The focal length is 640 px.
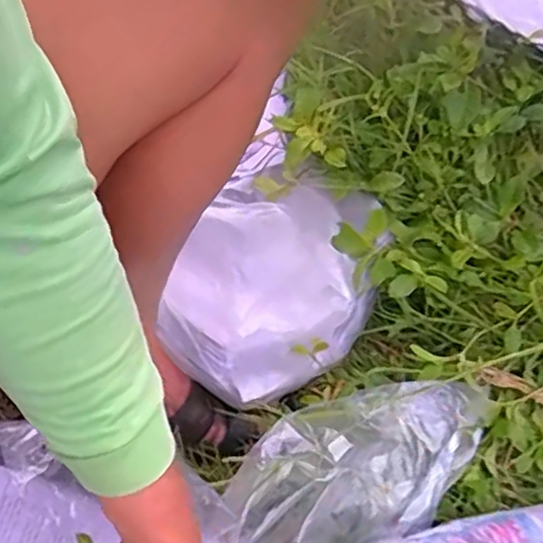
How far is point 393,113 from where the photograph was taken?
2.187ft

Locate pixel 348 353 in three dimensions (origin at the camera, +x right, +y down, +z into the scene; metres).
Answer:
(0.079, 0.086, 0.706)

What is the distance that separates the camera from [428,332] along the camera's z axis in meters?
0.692

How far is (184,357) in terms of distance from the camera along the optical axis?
582mm

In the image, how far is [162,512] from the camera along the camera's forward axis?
0.373 m

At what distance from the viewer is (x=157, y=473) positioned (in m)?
0.369

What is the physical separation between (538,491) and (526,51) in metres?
0.433

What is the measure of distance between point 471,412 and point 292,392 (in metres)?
0.166

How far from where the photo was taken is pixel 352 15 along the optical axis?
66.2 centimetres

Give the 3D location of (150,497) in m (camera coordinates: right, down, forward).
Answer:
(-0.071, 0.132, 0.374)

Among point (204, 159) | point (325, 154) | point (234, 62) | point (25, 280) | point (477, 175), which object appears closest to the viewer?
point (25, 280)

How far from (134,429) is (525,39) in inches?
22.47

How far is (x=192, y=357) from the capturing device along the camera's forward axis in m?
0.579

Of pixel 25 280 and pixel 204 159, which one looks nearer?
pixel 25 280

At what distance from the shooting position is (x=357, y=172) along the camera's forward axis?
0.656 meters

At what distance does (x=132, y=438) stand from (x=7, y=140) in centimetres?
18.0

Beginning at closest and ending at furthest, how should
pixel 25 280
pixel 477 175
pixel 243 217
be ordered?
pixel 25 280 < pixel 243 217 < pixel 477 175

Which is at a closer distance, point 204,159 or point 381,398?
point 204,159

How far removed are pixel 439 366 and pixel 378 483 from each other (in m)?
0.127

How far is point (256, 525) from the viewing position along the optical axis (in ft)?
1.815

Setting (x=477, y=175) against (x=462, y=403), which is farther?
(x=477, y=175)

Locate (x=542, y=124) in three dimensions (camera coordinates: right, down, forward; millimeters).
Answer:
(285, -158, 736)

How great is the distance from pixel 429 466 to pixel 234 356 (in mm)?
208
